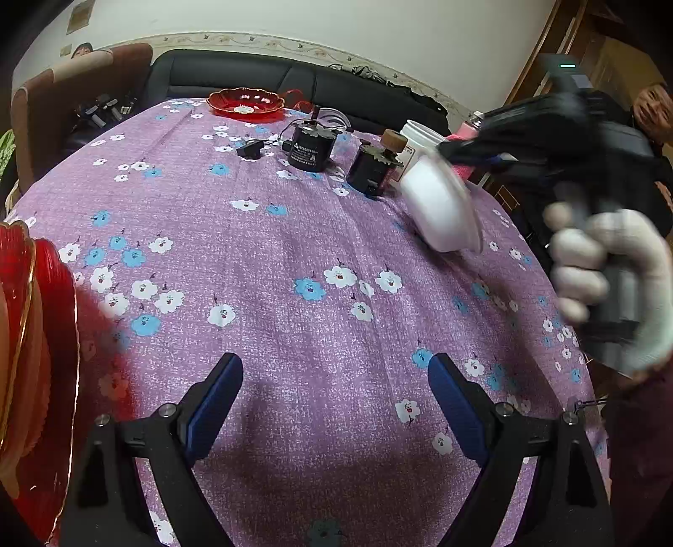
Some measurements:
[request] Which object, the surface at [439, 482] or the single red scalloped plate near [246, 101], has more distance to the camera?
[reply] the single red scalloped plate near [246, 101]
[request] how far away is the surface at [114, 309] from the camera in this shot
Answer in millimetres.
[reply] 128mm
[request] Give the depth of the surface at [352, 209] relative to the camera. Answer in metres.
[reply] 0.296m
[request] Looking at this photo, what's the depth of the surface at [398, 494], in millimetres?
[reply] 119mm
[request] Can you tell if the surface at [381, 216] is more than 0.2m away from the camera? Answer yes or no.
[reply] yes
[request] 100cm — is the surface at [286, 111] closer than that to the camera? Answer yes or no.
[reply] yes
